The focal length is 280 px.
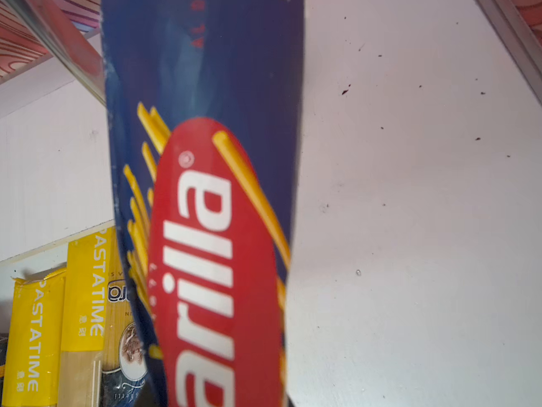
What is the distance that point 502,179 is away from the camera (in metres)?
0.332

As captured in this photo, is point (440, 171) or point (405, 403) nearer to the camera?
point (405, 403)

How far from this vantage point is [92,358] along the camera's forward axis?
11.17 inches

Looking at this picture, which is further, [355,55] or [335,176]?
[355,55]

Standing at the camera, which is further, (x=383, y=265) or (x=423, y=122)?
(x=423, y=122)

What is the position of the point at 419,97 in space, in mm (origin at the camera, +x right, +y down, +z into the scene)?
(155, -108, 359)

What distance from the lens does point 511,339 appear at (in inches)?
11.72

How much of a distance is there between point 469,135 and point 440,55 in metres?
0.093

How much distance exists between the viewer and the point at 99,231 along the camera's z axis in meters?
0.321

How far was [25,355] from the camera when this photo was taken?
0.933 ft

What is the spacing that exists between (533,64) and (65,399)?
0.631 m

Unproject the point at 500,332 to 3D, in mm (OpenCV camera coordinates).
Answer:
(196, 108, 299)

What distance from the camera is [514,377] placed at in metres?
0.291

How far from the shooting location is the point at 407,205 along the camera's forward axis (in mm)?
330

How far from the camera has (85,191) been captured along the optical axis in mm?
292

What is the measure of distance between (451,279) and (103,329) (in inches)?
14.38

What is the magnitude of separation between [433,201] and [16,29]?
658mm

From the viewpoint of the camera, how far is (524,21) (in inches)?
16.55

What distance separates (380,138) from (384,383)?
0.233m

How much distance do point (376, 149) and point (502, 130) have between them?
113mm

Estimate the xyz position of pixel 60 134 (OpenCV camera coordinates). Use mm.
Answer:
(-270, -84, 314)
